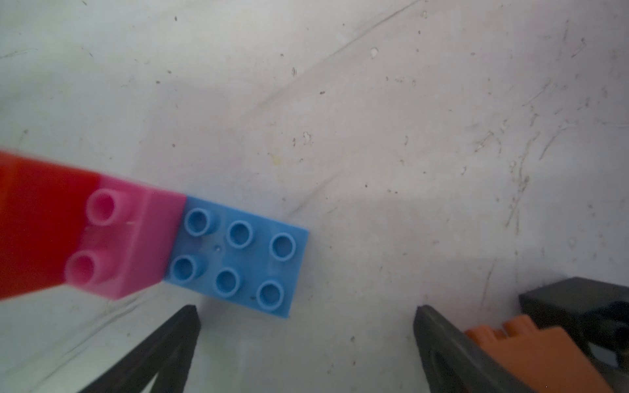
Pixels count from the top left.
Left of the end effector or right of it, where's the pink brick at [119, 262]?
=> left
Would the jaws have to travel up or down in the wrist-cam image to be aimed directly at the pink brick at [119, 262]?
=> up
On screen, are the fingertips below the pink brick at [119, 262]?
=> Yes.
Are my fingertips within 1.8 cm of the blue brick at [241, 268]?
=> No.
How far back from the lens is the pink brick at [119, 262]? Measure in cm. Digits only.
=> 6.3
